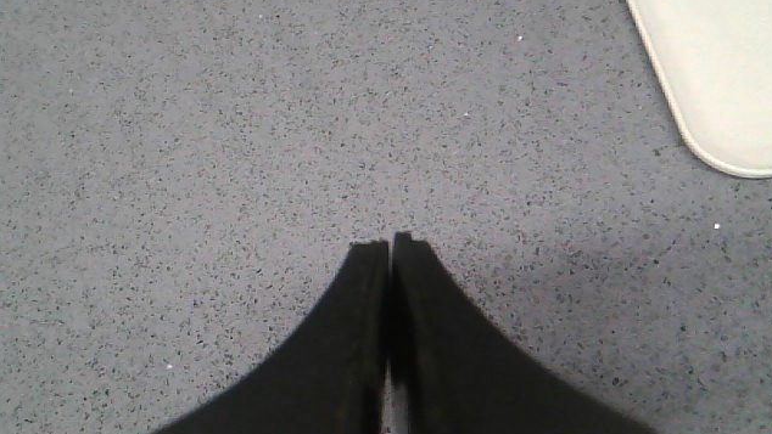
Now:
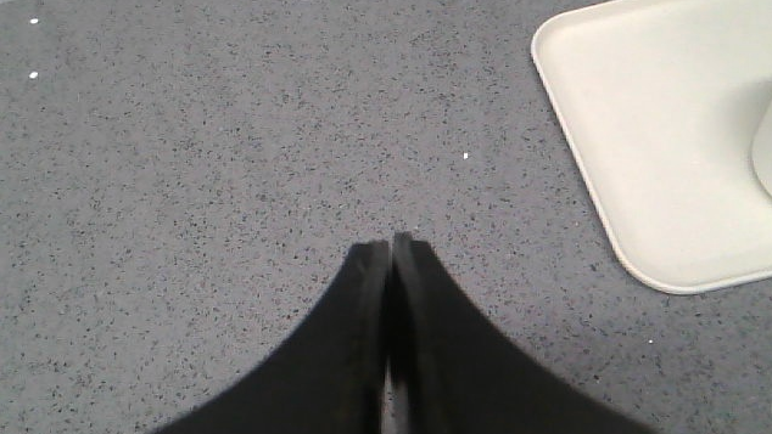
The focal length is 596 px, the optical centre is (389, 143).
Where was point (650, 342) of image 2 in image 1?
[716, 227]
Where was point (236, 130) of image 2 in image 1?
[277, 17]
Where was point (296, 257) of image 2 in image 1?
[343, 144]
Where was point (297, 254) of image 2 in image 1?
[344, 142]
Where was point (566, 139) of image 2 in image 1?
[633, 17]
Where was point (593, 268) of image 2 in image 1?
[657, 152]
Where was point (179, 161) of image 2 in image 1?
[220, 49]
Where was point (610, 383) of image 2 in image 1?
[671, 268]
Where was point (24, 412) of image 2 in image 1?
[87, 291]
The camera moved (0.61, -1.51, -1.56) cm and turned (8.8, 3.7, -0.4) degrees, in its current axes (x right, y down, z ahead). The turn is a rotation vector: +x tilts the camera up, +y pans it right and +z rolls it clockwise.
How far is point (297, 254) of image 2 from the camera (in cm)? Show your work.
Same point in image 1: (344, 142)
Lens distortion: small
With the camera's turn undone = (344, 142) rotated by (-8.8, -3.7, 0.4) degrees = (304, 234)
Shift in y = 234 - 254 = -20 px
Pixels from centre = 234 - 143 = 91 px
Depth = (focal length * move down - pixels from centre * move ahead) / shift = (596 * (-1.51) - 91 * (-1.56)) / (-20) = (-899.96 - (-141.96)) / (-20) = -758 / (-20) = 37.9 cm
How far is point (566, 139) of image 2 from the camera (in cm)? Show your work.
Same point in image 1: (633, 17)
Lens distortion: small
With the camera's turn undone = (633, 17) rotated by (-8.8, -3.7, 0.4) degrees = (585, 114)
Shift in y = 114 - 139 = -25 px
Pixels from centre = 114 - 143 = -29 px
Depth = (focal length * move down - pixels from centre * move ahead) / shift = (596 * (-1.51) - (-29) * (-1.56)) / (-25) = (-899.96 - 45.24) / (-25) = -945.2 / (-25) = 37.8 cm
